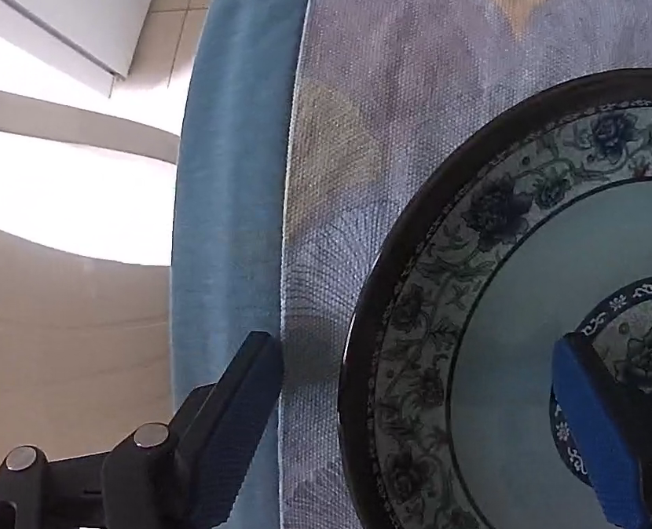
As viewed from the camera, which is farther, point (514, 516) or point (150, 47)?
point (150, 47)

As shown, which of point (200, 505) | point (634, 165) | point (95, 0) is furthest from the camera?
point (95, 0)

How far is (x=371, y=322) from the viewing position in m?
0.11

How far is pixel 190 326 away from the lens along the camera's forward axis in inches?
5.18

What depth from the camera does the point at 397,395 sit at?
0.391 ft

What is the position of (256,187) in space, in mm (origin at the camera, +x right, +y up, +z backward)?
(-19, 20, -128)

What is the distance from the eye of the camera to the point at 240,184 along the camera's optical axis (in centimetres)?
12.9

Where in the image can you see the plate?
(608, 351)

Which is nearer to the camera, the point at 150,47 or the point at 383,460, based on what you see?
the point at 383,460

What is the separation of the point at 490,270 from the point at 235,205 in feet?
0.23

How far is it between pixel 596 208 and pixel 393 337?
0.06 meters

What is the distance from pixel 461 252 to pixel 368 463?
0.06 metres

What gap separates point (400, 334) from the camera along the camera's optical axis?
0.12 m

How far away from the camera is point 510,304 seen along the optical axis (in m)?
0.12

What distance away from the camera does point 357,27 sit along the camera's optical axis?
12.5 cm

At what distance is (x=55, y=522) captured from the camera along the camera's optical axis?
0.228 ft

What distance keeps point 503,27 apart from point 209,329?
0.12 metres

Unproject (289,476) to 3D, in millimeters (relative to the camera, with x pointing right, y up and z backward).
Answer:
(-12, -59, -128)
